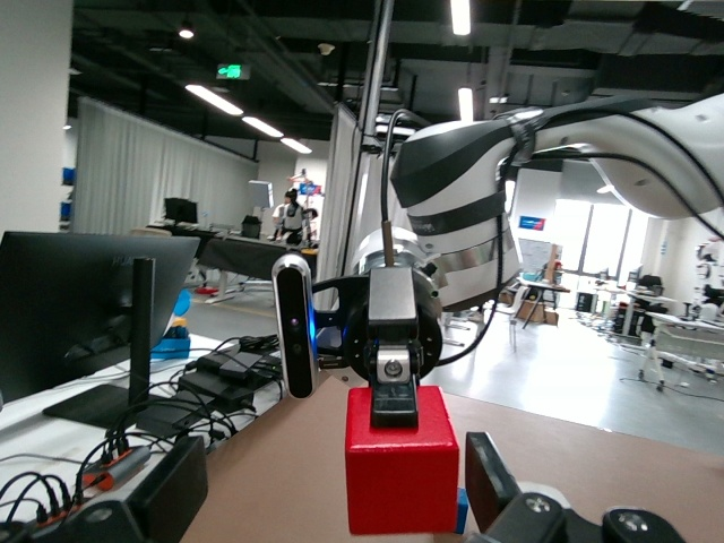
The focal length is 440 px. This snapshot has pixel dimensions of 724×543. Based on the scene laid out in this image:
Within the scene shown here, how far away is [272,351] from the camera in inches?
54.03

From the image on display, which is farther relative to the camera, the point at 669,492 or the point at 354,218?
the point at 354,218

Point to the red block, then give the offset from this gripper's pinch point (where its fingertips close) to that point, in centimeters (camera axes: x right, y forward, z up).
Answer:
[402, 473], offset (3.2, 9.2, -5.3)

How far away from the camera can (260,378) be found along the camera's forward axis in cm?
115.9

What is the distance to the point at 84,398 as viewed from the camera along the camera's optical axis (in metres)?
0.962

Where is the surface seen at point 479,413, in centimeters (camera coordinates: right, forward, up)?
(31.8, 122.6, -38.4)

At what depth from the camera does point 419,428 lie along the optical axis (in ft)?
0.881

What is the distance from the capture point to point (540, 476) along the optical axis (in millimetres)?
917

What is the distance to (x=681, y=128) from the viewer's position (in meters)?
0.465

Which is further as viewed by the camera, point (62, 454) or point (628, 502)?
point (628, 502)

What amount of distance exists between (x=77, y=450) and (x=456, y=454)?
0.785 metres

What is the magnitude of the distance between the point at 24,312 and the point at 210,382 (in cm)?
46.6

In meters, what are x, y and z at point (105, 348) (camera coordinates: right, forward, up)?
(-0.577, 0.965, -0.161)

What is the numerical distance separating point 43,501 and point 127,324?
44.8 centimetres

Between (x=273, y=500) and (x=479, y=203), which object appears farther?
(x=273, y=500)

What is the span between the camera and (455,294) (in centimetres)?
48.3

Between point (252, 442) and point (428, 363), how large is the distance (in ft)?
2.084

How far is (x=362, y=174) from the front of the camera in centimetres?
135.4
